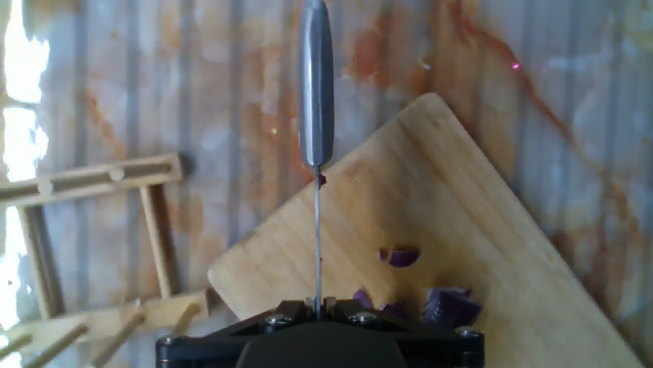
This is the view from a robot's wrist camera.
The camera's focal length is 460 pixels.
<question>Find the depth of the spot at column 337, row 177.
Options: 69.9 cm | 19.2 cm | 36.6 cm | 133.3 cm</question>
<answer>36.6 cm</answer>
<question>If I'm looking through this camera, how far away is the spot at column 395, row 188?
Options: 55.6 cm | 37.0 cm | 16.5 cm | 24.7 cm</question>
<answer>37.0 cm</answer>
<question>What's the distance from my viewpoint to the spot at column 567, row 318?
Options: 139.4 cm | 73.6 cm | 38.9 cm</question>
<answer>38.9 cm</answer>
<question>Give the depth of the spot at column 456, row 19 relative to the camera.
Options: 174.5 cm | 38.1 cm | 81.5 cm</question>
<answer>38.1 cm</answer>
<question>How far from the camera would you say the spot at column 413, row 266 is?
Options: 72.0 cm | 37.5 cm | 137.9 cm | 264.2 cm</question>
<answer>37.5 cm</answer>
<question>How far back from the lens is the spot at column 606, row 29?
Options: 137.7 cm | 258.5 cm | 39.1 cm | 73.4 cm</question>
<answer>39.1 cm</answer>
